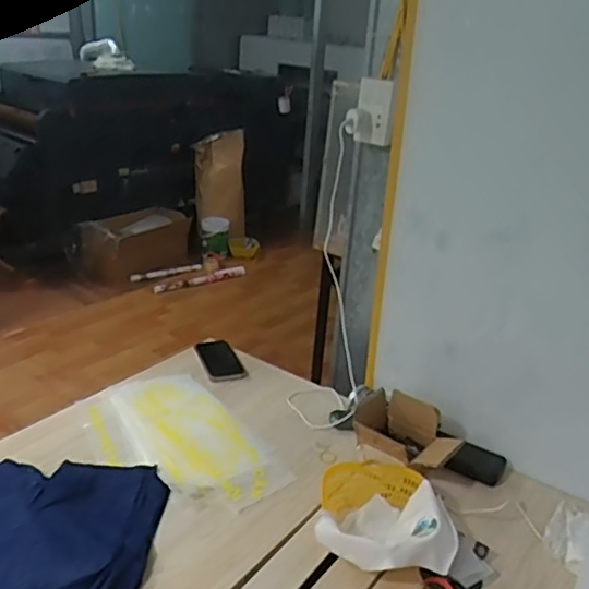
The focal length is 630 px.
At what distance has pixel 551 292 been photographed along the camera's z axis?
3.465 ft

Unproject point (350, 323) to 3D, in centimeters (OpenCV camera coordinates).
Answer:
(13.0, 6.7, 147.5)

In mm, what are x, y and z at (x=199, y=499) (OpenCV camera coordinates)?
(-151, 323, 997)

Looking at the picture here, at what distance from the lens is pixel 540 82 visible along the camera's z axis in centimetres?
114.0

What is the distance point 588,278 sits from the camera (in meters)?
0.97

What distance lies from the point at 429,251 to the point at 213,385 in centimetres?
52.0

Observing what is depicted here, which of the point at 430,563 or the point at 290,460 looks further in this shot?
the point at 290,460

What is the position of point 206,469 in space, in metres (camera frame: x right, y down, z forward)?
(-0.147, 0.293, 1.056)

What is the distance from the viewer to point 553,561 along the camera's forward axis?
92.0 centimetres

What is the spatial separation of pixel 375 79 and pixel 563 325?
22.23 inches

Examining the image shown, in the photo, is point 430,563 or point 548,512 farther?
point 548,512

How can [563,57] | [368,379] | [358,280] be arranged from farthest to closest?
1. [358,280]
2. [368,379]
3. [563,57]

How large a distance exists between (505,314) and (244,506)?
573 millimetres

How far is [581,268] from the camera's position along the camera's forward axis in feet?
3.21

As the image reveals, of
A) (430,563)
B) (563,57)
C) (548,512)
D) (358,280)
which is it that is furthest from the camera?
(358,280)

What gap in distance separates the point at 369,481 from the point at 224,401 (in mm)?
357

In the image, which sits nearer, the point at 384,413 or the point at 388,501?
the point at 388,501

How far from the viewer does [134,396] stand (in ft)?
4.04

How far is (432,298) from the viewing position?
1.24 metres

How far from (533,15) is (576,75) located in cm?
13.2

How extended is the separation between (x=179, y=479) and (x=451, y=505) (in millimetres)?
440

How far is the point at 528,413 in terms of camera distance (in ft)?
4.05

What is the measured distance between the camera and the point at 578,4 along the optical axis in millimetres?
964
